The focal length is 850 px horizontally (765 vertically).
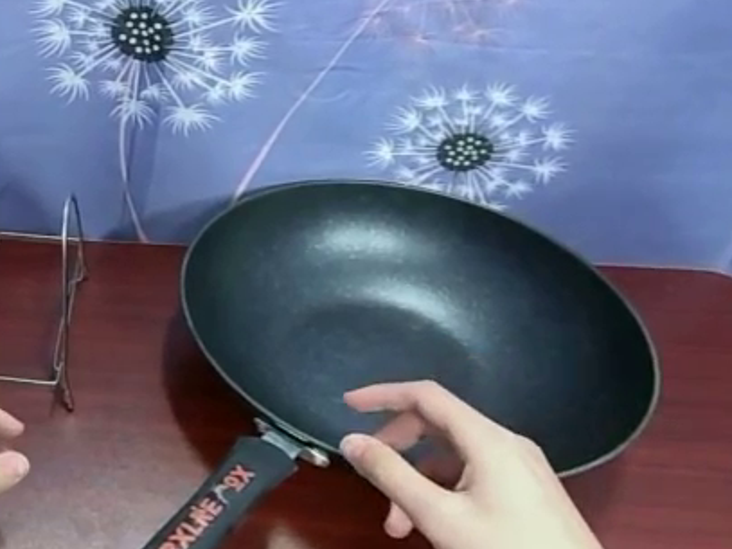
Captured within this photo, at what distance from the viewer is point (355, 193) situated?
2.475ft

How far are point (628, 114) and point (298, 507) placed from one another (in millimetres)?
404

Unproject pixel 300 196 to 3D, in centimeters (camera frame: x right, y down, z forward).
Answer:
(-5.2, -7.2, 74.6)

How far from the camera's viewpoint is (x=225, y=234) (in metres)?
0.71

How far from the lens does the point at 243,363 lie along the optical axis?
0.66 m

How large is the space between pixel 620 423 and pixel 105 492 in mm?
331

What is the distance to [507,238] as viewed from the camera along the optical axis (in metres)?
0.75

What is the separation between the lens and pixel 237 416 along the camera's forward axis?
62.9cm

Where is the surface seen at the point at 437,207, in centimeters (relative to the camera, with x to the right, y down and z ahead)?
(5.5, -6.2, 76.3)

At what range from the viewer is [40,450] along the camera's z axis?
56.7 centimetres

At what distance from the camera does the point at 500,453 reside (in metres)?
0.45

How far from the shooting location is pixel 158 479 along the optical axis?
0.58m

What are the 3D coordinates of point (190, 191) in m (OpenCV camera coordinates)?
(-0.141, -0.076, 0.723)

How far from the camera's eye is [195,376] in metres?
0.65
